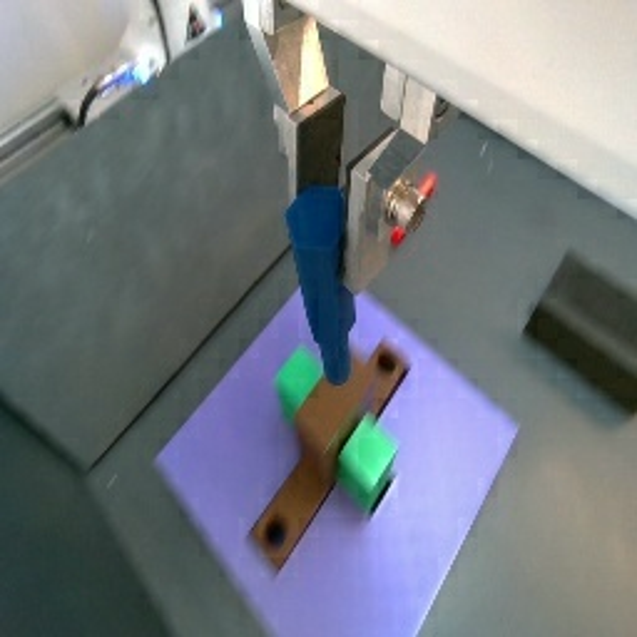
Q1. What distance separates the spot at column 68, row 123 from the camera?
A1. Approximately 69.8 cm.

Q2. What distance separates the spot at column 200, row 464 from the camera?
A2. Approximately 34.3 cm.

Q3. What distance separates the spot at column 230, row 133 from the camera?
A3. Approximately 45.9 cm.

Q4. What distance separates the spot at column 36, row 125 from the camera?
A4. Approximately 67.0 cm.

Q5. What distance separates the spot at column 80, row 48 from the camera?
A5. Approximately 79.6 cm.

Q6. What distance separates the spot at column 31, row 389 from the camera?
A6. Approximately 36.7 cm.

